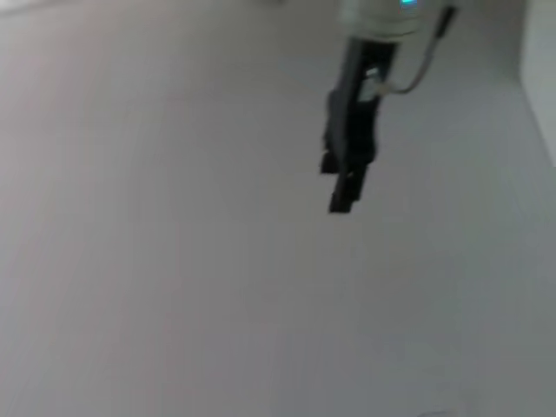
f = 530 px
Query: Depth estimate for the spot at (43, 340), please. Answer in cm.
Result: 59.4 centimeters
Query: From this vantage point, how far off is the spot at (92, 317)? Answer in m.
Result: 0.601 meters
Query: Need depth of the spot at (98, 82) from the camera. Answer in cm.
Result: 82.8 centimeters
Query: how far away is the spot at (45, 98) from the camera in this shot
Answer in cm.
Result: 82.0 centimeters
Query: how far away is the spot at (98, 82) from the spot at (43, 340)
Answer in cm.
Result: 41.7 centimeters
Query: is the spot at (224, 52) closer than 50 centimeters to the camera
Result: nope
